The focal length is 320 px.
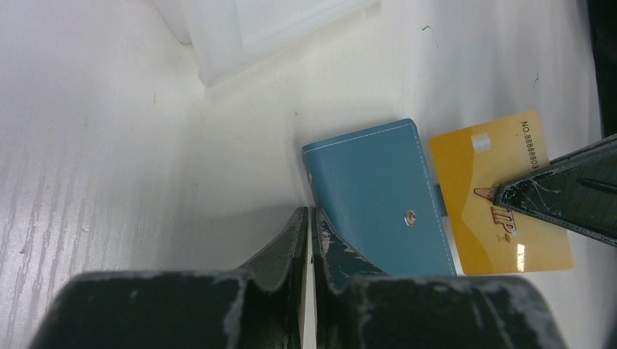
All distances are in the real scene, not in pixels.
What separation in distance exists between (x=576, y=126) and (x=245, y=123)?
1.077 ft

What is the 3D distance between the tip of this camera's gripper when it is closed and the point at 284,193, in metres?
0.016

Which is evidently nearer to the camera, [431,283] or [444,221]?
[431,283]

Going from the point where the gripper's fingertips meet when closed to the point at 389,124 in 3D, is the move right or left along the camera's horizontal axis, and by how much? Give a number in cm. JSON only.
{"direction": "right", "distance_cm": 4.2}

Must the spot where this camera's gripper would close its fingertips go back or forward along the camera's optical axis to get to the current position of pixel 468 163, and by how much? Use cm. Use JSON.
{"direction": "forward", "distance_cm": 2.3}

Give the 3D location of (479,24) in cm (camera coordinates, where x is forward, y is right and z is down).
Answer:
(23.9, 12.7, -11.6)

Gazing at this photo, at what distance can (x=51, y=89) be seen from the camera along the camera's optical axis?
110 mm

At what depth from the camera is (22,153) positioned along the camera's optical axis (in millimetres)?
105

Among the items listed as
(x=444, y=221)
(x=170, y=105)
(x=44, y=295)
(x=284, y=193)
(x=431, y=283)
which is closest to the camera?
(x=431, y=283)

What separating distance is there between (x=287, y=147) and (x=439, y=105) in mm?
116

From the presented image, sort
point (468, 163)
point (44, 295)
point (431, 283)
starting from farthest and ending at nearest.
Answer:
point (468, 163) > point (44, 295) > point (431, 283)

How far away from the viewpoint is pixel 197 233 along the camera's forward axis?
0.129 meters

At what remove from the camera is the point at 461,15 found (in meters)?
0.229

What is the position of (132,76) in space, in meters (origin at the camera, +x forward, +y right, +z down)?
(0.123, -0.071, -0.039)

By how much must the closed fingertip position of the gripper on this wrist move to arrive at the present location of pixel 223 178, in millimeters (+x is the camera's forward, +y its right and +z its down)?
(-13, -37, -17)

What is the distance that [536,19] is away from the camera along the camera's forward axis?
28.3cm

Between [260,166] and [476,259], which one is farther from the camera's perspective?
[476,259]

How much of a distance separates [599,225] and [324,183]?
130mm

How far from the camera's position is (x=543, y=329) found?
30 millimetres

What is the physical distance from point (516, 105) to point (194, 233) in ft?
0.861

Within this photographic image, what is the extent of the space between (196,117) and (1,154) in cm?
6.4

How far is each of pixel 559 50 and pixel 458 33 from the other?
151 millimetres

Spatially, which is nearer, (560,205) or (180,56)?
(180,56)

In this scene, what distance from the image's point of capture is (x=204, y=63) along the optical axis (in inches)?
4.04

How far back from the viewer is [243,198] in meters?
0.140

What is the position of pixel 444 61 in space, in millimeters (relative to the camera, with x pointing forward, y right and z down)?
(215, 90, -79)

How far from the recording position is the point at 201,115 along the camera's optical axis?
0.440 feet
